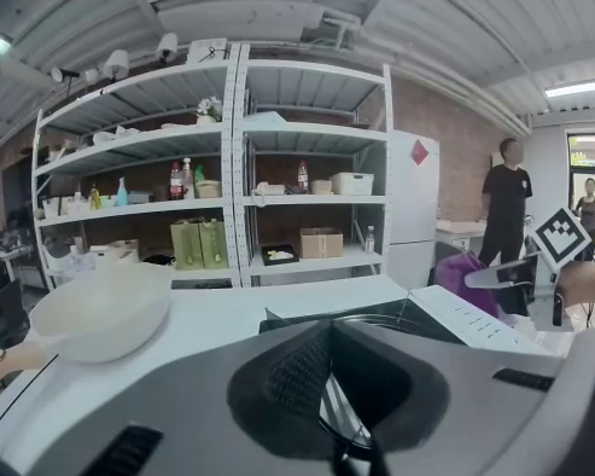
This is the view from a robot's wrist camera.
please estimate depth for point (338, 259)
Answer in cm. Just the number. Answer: 119.4
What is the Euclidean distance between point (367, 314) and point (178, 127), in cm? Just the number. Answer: 125.5
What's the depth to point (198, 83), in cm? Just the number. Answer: 98.4
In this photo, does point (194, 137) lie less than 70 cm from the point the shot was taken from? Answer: no
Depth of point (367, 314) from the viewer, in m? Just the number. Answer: 0.214
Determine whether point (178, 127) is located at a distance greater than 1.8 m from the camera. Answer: no
